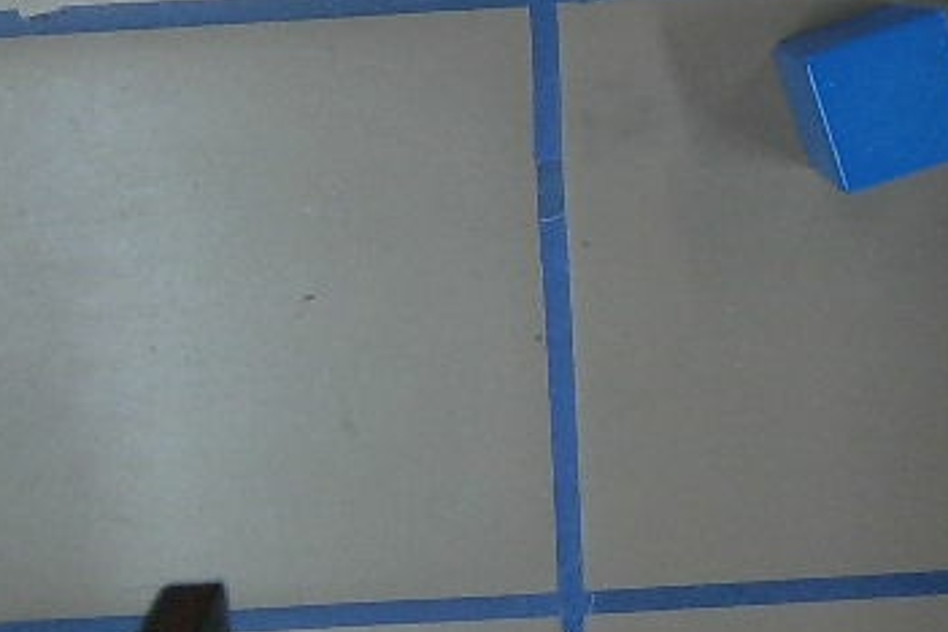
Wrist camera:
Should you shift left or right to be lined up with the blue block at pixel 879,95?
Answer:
Right
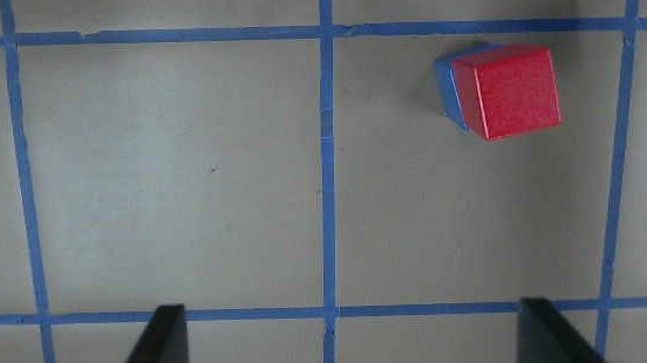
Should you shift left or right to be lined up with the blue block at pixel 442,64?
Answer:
Right
